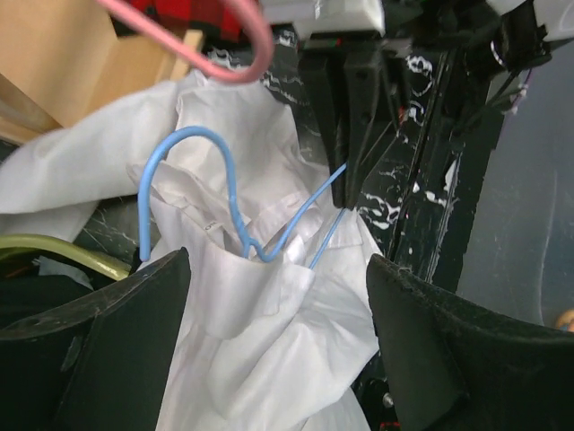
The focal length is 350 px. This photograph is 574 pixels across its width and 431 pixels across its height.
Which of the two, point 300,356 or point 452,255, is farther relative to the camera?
point 452,255

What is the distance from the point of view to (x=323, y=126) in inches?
10.62

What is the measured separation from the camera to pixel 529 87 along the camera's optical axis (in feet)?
1.942

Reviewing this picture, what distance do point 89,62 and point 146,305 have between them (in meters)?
0.409

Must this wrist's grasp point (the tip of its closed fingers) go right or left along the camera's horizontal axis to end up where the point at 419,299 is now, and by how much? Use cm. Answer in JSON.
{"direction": "right", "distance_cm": 3.9}

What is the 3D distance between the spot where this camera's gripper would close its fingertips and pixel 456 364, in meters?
0.087

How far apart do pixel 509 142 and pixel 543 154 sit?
7.7cm

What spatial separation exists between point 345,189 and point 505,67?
398mm

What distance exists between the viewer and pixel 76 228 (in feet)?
1.288

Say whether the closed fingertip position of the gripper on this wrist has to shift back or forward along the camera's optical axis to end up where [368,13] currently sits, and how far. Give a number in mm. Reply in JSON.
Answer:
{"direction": "forward", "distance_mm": 62}

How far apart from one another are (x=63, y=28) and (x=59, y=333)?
45.8 centimetres

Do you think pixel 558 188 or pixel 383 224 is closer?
pixel 383 224

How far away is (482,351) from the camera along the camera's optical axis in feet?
0.206

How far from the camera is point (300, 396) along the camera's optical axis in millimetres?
257

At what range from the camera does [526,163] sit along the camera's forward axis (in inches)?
22.97

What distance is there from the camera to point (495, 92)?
569 millimetres

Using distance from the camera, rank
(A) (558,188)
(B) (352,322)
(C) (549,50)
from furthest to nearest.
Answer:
(A) (558,188), (C) (549,50), (B) (352,322)

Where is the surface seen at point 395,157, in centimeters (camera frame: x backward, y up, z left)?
(-51.5, 8.8, -16.9)

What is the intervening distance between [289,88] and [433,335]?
0.442m

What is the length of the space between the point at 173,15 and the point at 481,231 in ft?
1.728

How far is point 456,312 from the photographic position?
0.277 feet

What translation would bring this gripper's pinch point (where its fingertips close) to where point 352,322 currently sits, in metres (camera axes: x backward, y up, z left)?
(-0.166, -0.075, -0.066)

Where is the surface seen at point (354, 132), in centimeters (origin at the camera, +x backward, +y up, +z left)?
(-26.0, 6.3, -5.5)

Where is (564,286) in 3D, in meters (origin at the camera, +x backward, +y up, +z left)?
(-0.598, -0.119, -0.489)

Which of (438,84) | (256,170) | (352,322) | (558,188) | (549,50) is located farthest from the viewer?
(558,188)

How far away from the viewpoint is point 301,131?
1.562 ft

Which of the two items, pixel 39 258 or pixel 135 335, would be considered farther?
pixel 39 258
